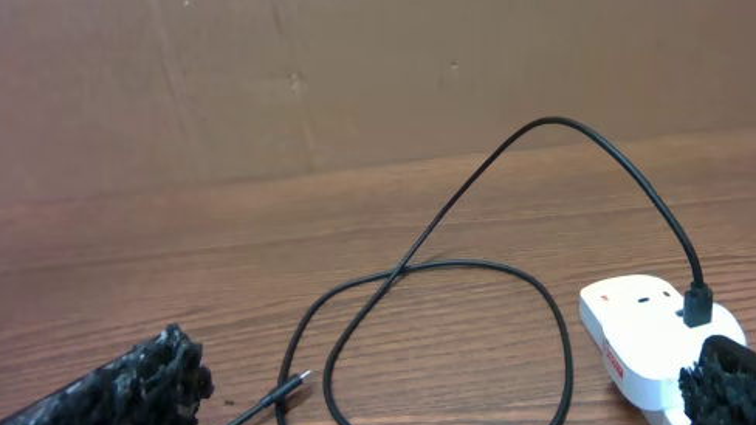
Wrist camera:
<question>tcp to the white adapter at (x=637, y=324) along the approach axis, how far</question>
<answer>142 mm</answer>
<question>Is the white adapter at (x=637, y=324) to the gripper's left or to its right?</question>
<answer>right</answer>
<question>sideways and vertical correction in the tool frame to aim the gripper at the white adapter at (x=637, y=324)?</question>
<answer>98 mm to the right, then 115 mm down</answer>
